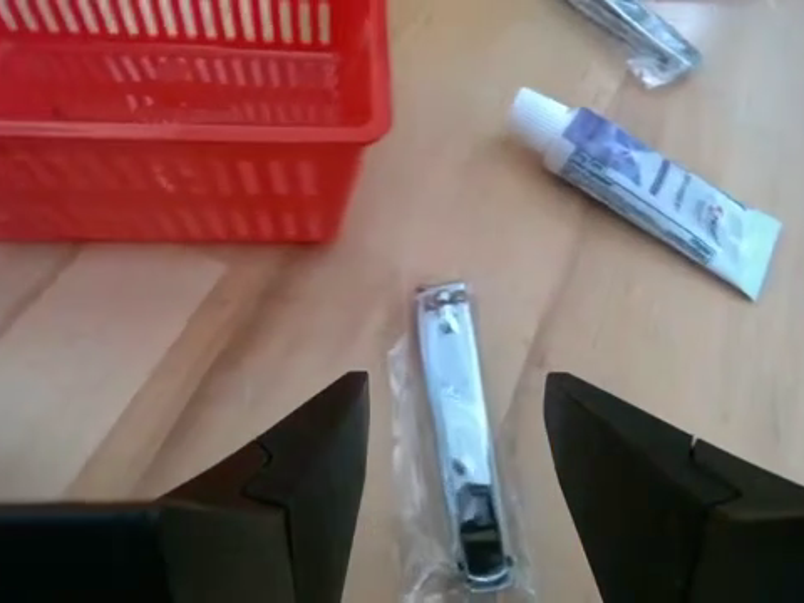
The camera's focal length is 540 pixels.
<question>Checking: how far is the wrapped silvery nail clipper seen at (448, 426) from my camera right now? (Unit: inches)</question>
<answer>5.5 inches</answer>
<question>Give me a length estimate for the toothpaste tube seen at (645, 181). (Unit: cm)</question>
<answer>10.2 centimeters</answer>
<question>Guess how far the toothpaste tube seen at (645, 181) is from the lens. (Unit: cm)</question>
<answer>17.8 centimeters</answer>
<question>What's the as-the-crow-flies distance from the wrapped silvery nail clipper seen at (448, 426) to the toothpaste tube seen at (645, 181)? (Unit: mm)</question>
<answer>106 millimeters</answer>
